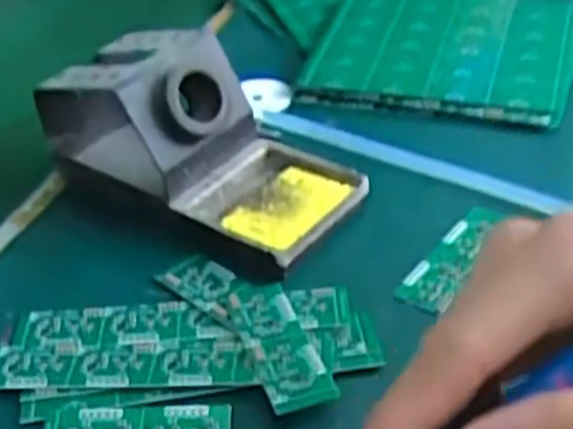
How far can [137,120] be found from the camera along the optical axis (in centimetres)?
39.8

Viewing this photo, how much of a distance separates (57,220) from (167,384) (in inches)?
5.61

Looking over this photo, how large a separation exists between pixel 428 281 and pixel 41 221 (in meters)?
0.200

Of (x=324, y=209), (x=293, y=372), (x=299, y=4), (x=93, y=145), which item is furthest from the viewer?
(x=299, y=4)

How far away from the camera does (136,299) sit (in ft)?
1.260

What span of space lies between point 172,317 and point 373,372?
0.298 feet

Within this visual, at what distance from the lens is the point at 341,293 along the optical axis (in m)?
0.374

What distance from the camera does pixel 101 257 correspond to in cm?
40.9

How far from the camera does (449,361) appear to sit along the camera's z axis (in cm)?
21.3

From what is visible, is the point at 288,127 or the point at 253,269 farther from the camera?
the point at 288,127

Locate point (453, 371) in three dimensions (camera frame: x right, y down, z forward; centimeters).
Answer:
(4.1, 3.9, 21.3)

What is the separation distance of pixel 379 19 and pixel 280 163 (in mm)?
158

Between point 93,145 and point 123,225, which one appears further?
point 93,145

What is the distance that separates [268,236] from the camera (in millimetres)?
397

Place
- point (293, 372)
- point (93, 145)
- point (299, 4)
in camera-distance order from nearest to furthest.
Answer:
point (293, 372), point (93, 145), point (299, 4)

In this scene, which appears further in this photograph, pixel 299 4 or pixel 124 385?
pixel 299 4

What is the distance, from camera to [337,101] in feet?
1.642

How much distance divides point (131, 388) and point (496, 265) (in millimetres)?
165

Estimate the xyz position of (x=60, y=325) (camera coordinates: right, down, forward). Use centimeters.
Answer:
(-9.9, 4.9, 36.9)

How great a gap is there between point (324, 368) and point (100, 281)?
4.83 inches

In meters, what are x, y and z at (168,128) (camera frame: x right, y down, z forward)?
(-0.055, -0.040, 0.400)

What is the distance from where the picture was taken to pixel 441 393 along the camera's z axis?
0.211 metres

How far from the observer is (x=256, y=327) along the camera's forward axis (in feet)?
1.162
